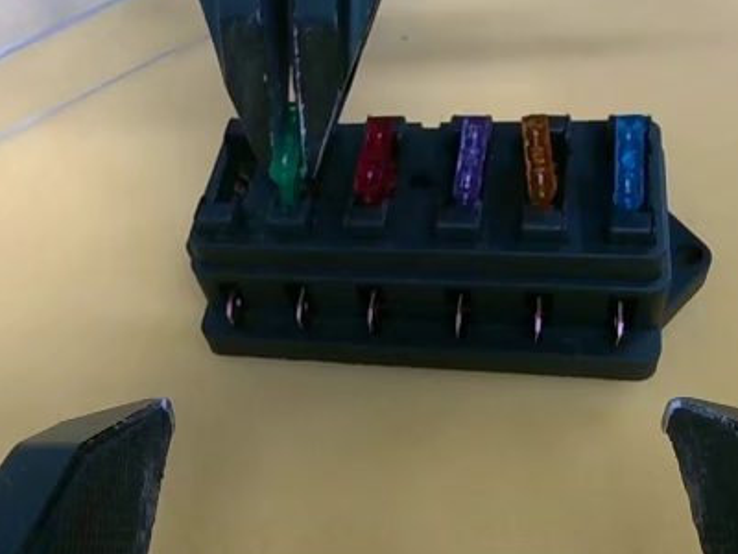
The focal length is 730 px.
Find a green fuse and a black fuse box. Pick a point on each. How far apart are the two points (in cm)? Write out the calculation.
Green fuse: at (288, 154), depth: about 13.5 cm
Black fuse box: at (416, 279), depth: about 13.9 cm
Gap in the image plane: about 3.3 cm
Depth gap = 13.9 - 13.5 = 0.4 cm
Distance = sqrt(gap in the image plane^2 + depth gap^2) = sqrt(3.3^2 + 0.4^2) = 3.3 cm
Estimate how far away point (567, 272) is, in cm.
13.3
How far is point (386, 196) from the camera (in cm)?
14.0
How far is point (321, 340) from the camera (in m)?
0.149
